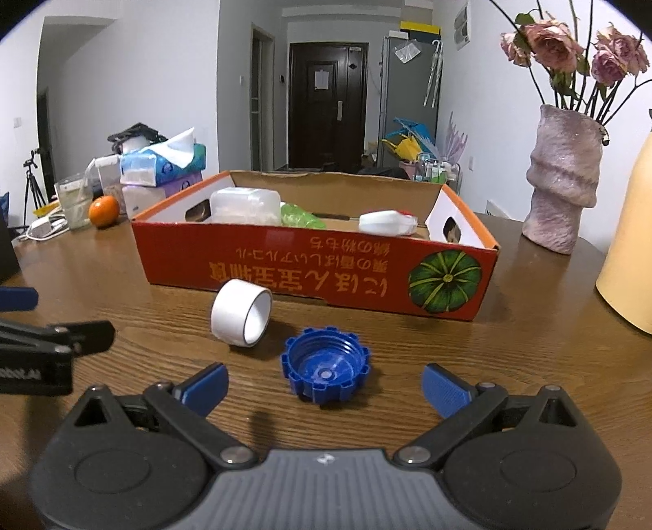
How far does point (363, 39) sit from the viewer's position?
3.232 metres

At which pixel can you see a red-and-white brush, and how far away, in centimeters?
(389,222), 18.3 centimeters

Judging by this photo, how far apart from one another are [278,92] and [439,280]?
4.498 metres

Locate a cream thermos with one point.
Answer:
[630, 253]

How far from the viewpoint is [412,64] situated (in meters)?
2.149

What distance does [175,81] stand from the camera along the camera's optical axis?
202.8 centimetres

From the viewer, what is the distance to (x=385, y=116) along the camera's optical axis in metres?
2.475

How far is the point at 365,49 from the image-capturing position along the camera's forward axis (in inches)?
131.30

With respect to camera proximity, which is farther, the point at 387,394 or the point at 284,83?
the point at 284,83

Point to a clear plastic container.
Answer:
(245, 206)

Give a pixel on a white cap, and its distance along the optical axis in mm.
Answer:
(241, 312), 187 mm

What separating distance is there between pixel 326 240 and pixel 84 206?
0.535m

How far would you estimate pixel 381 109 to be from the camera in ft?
8.093

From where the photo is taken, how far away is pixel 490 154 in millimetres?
1263

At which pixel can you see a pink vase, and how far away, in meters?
(564,179), 0.334 meters

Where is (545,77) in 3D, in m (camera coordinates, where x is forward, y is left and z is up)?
(0.643, -0.766, 0.763)

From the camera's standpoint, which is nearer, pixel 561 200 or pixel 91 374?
pixel 91 374

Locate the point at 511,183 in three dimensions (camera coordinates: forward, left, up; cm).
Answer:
(104.1, -77.1, 46.3)

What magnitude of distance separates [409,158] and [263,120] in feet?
7.217

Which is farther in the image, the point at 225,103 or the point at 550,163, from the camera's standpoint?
the point at 225,103

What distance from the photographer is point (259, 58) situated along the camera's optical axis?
290.9 cm

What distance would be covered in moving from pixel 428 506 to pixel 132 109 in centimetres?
347.5

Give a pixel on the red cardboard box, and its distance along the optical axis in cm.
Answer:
(318, 267), 23.7 cm
